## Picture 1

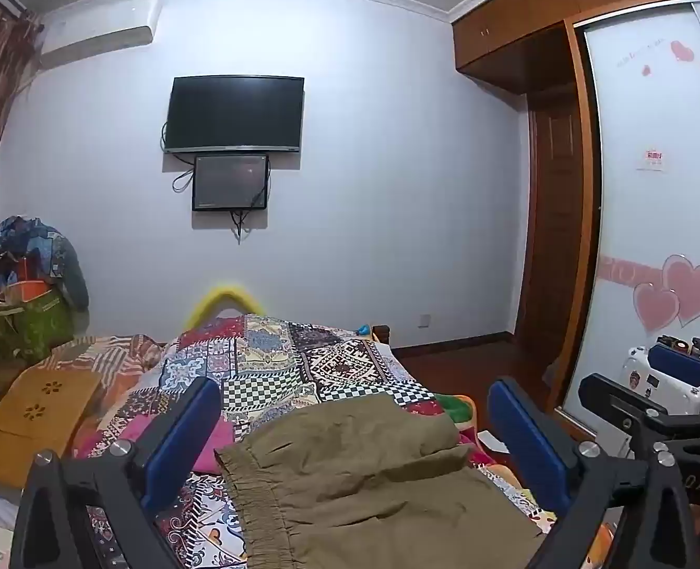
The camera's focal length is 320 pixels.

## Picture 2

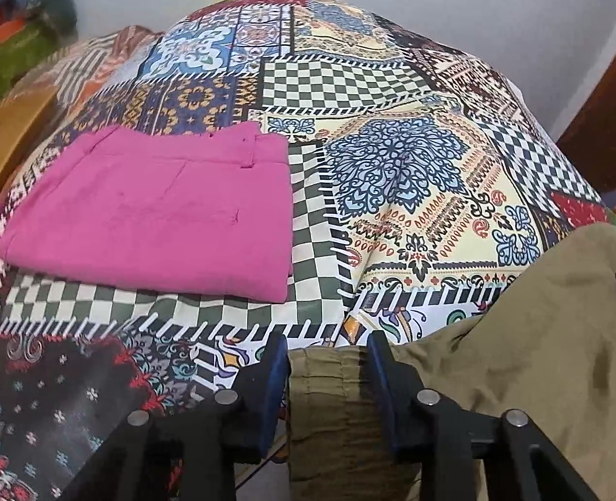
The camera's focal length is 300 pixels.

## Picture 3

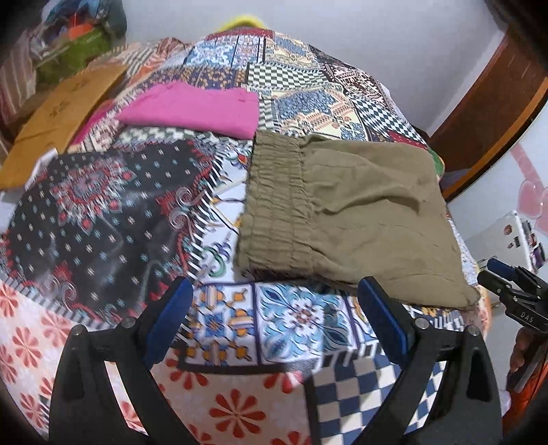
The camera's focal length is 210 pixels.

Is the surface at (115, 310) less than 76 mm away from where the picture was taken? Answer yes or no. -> no
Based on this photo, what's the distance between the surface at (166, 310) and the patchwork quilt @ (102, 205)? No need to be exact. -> 148 mm
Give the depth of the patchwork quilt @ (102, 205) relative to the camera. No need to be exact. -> 149 mm
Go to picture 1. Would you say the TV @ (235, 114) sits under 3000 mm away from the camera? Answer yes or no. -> yes
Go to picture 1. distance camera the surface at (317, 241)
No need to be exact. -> 1773 mm
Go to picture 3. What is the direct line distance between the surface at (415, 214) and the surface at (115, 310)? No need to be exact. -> 374 mm
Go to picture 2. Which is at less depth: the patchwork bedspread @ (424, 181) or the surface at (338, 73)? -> the patchwork bedspread @ (424, 181)
